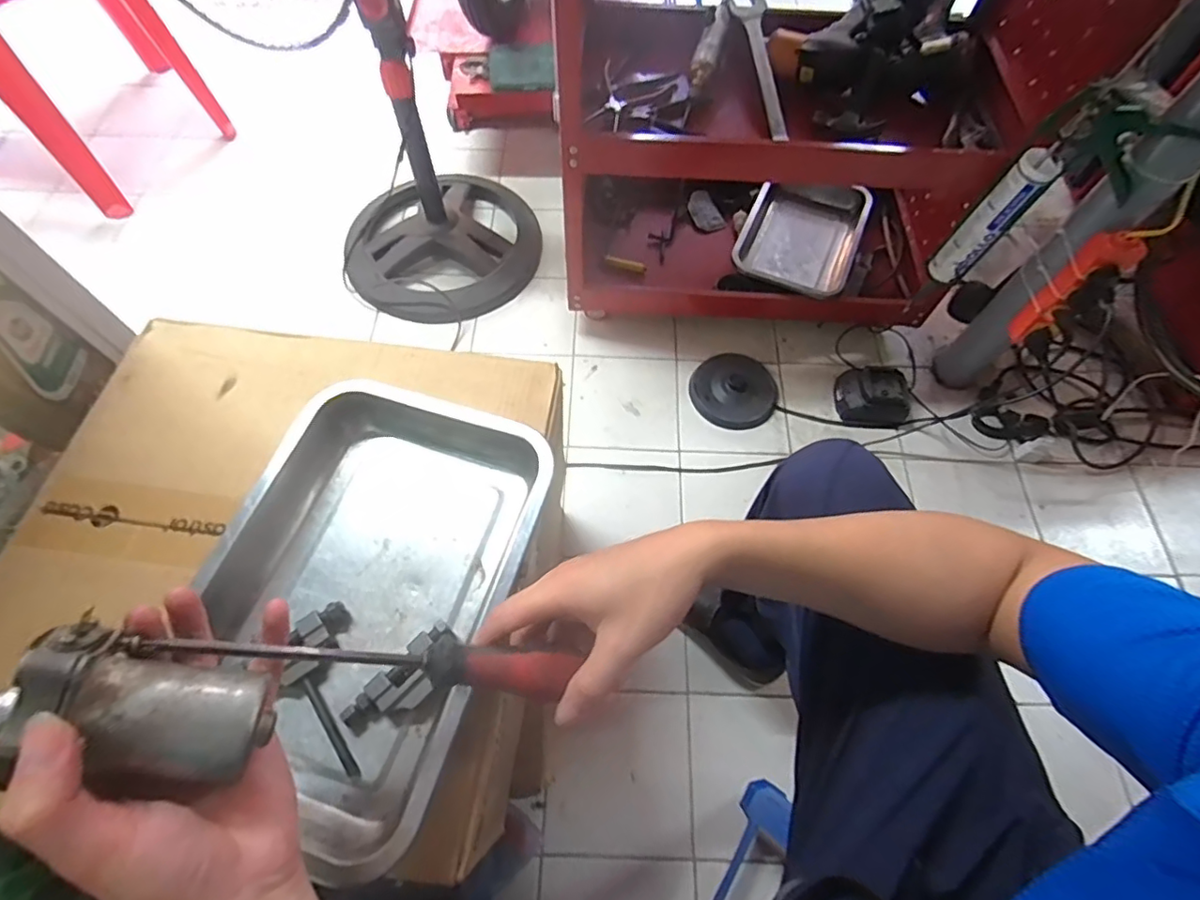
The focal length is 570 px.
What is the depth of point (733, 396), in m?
1.069
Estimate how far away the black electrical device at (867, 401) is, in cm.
103.8
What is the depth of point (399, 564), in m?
0.398
